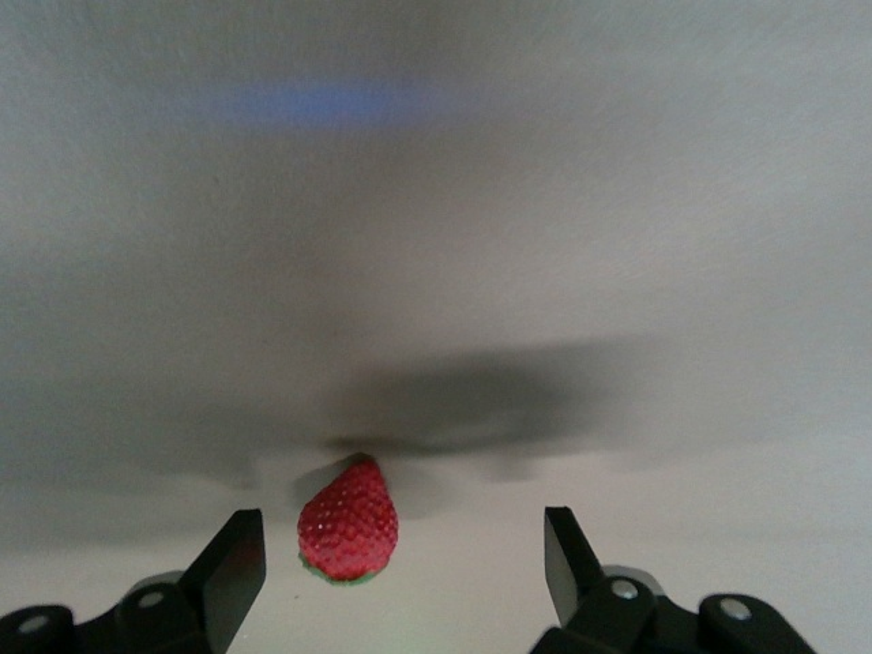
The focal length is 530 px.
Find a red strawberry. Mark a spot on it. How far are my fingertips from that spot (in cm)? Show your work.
Where the fingertips would meet: at (404, 521), depth: about 16.4 cm
Red strawberry: at (346, 525), depth: about 15.7 cm
Forward = object depth - fingertip depth = 15.7 - 16.4 = -0.7 cm
Right of the fingertips: about -1.7 cm
Down from the fingertips: about -0.1 cm
Distance = sqrt(forward^2 + right^2 + down^2) = sqrt((-0.7)^2 + (-1.7)^2 + (-0.1)^2) = 1.8 cm
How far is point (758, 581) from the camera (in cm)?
22.3
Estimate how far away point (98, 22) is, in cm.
9.5
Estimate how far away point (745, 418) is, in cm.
16.3
